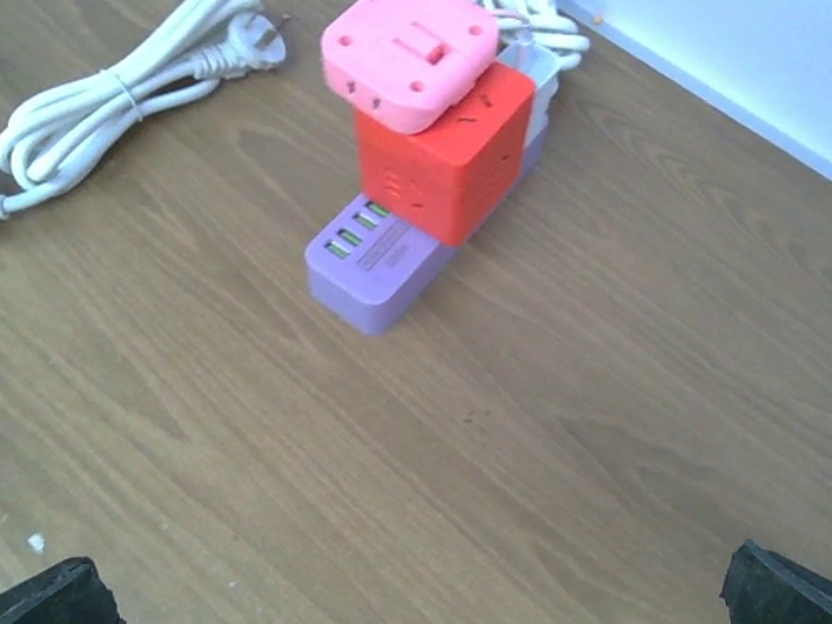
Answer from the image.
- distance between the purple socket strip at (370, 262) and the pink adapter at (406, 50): 3.7 inches.
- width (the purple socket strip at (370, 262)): 2.2 inches.
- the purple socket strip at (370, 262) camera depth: 12.2 inches.
